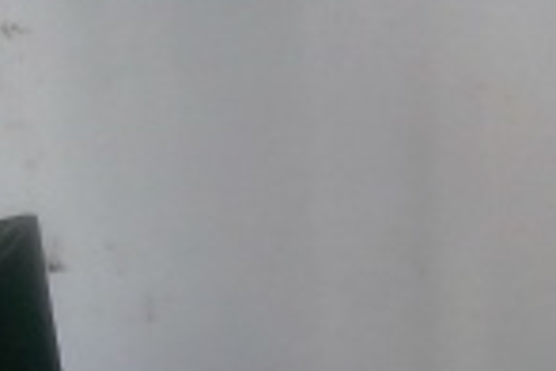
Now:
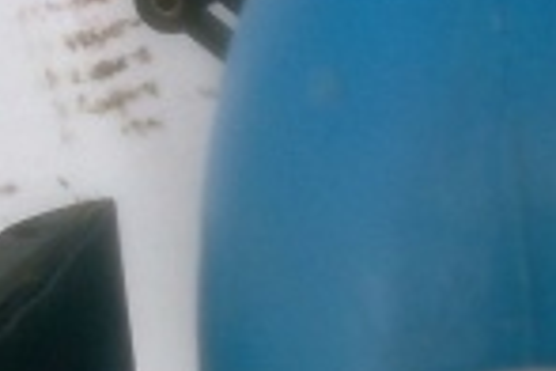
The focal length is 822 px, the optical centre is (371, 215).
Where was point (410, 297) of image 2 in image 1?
moved
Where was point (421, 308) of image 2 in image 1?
moved
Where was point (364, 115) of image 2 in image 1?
moved
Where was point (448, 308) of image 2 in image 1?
moved
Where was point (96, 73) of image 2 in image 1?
out of view
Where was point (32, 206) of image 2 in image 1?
out of view
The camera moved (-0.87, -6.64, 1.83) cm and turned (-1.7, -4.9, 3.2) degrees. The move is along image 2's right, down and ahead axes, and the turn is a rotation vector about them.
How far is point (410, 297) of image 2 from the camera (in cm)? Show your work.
In image 1: it moved, so can't triangulate
Depth ≈ 6.6 cm
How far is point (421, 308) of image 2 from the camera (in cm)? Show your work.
In image 1: it moved, so can't triangulate
Depth ≈ 6.5 cm
